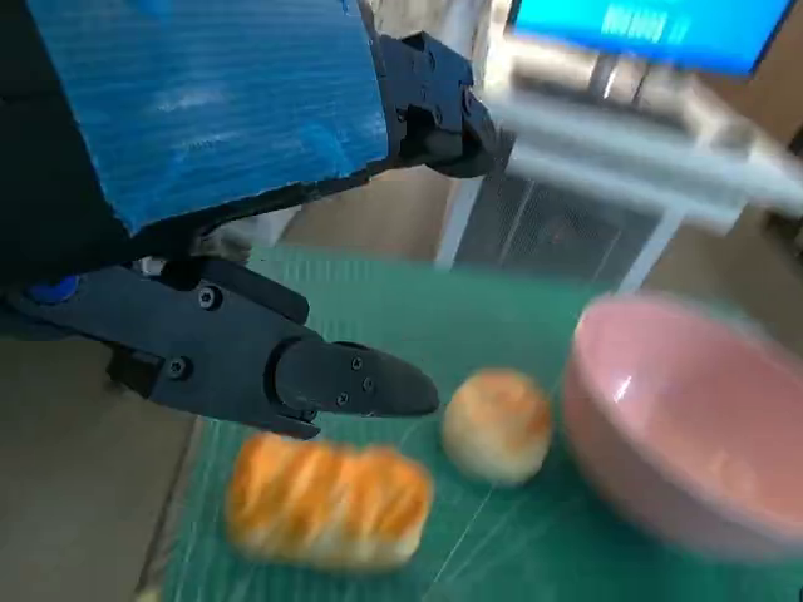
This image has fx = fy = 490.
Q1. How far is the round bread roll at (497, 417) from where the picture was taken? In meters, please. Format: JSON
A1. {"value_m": 0.331}

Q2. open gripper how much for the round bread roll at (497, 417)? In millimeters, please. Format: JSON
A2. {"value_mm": 78}

